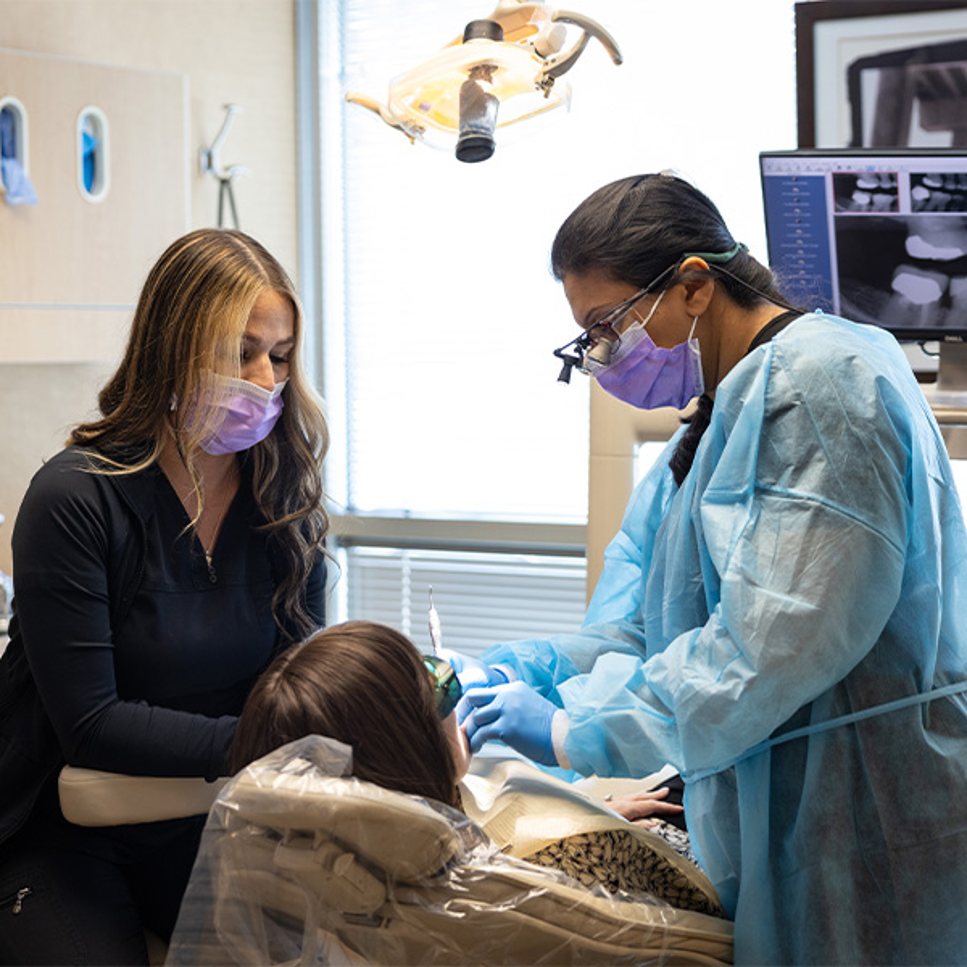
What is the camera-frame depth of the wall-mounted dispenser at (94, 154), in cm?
246.3
